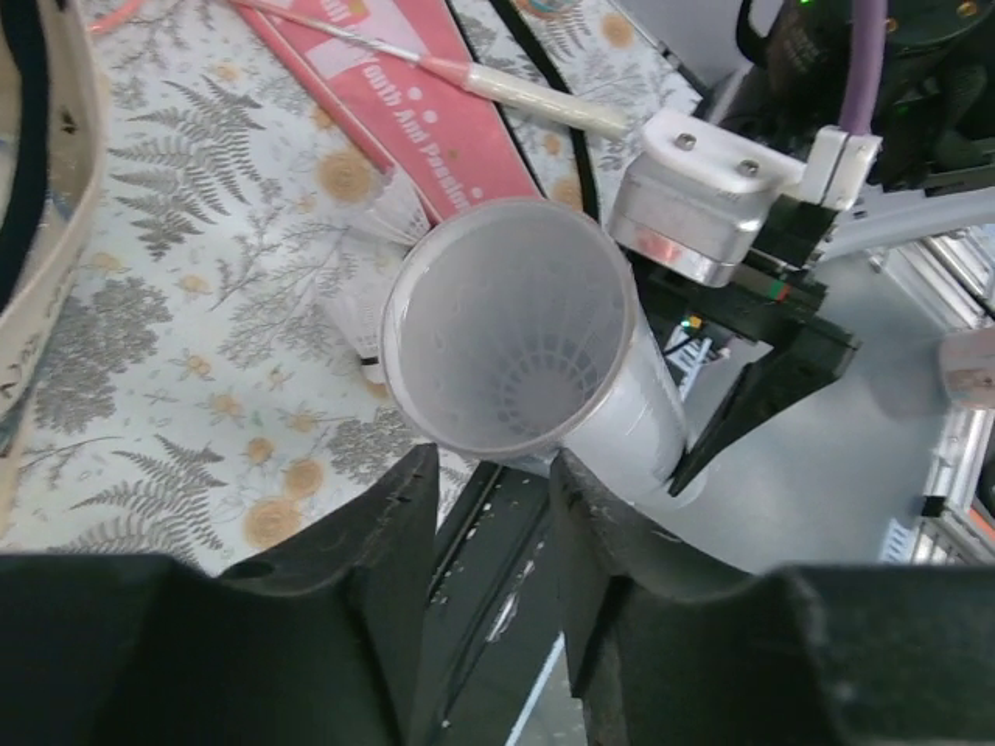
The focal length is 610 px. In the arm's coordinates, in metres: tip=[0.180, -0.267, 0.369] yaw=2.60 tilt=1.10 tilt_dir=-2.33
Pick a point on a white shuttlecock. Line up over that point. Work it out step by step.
White shuttlecock: at (395, 218)
Going straight down, the gripper lands at: (477, 459)
Offset right in the picture ≈ 0.043 m (measured parallel to the ground, though from here the point appears left of the landing spot)
Offset up in the picture ≈ 0.207 m
Picture right, in the arm's axes = (cos(yaw), sin(yaw)) = (cos(2.60), sin(2.60)) = (-0.857, 0.516)
Picture up, in the arm's axes = (-sin(yaw), cos(yaw)) = (-0.516, -0.857)
Move = offset right * picture right + offset up * picture up = 0.043 * (-0.857, 0.516) + 0.207 * (-0.516, -0.857) = (-0.144, -0.155) m
Target = tip + move = (0.180, -0.267) + (-0.144, -0.155) = (0.036, -0.422) m
Length of the move = sqrt((-0.144)^2 + (-0.155)^2) = 0.212 m
Already lined up (within 0.02 m)? 0.212 >= 0.02, so no
